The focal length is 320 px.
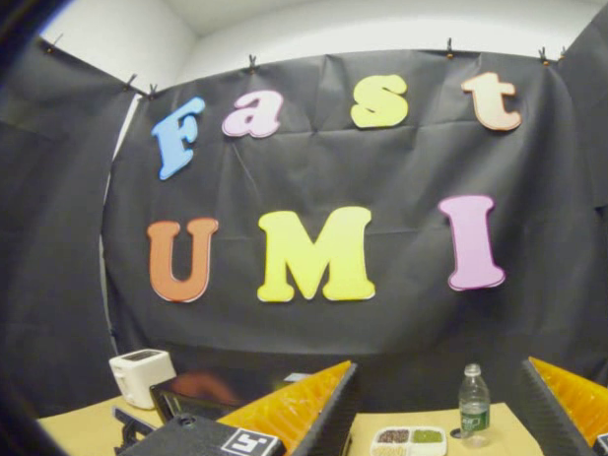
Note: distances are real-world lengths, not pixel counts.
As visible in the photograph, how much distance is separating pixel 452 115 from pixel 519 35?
26.25 inches

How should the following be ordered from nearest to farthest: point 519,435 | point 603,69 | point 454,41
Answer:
point 519,435 < point 603,69 < point 454,41

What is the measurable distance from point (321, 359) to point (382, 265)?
37.2cm

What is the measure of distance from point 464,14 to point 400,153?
0.968 m

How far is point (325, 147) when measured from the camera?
1.031m

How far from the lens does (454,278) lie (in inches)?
31.47

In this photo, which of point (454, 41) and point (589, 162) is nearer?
point (589, 162)

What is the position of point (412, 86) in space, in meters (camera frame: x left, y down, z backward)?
(-0.339, -0.584, -0.992)

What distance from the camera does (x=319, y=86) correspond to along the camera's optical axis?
42.86 inches

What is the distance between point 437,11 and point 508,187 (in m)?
1.115

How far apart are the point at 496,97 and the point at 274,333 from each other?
1.148m

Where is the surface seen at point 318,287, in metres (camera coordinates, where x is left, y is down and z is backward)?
(-0.039, 0.195, -0.929)

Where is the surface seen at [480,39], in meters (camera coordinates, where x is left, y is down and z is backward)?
(-0.626, -0.930, -0.970)

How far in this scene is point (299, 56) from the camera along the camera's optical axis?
3.858ft

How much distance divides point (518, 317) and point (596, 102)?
2.756 feet

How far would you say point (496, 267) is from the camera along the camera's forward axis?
0.763 meters

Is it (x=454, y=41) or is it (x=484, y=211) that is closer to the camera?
(x=484, y=211)

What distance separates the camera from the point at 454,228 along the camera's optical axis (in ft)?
2.721

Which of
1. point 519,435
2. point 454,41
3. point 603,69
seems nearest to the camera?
point 519,435

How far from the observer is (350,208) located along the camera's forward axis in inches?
37.68

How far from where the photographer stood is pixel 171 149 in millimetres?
1111

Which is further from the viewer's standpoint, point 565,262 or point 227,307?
point 227,307

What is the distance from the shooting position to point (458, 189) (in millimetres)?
858
